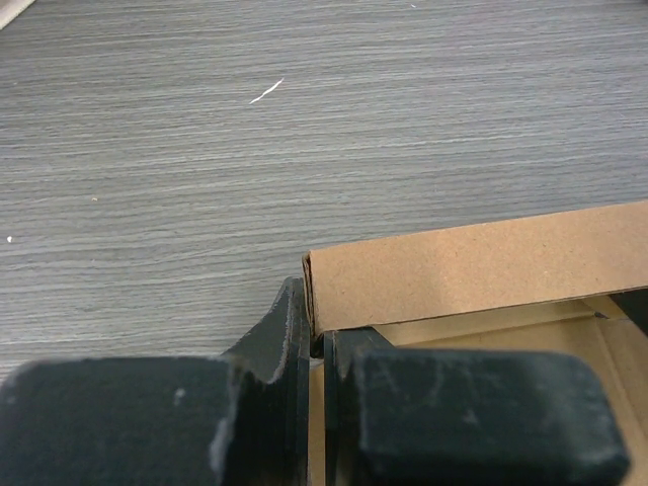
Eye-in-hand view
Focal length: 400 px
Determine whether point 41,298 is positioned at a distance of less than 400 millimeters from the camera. Yes
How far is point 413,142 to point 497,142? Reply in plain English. I'd say 46 millimeters.
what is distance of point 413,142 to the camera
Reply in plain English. It's about 216 millimeters away.
